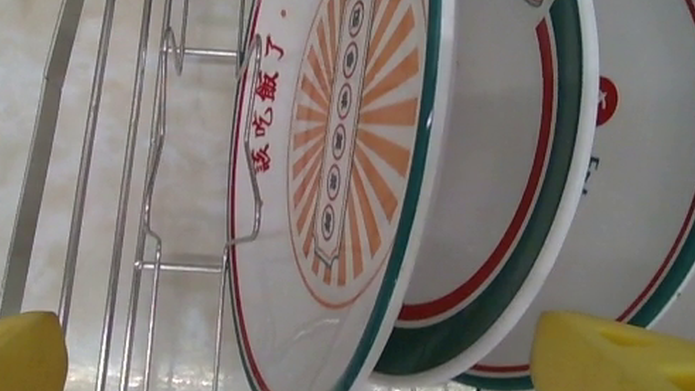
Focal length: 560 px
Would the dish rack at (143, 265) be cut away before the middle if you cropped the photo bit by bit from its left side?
yes

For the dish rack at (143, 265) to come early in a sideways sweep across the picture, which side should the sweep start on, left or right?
left

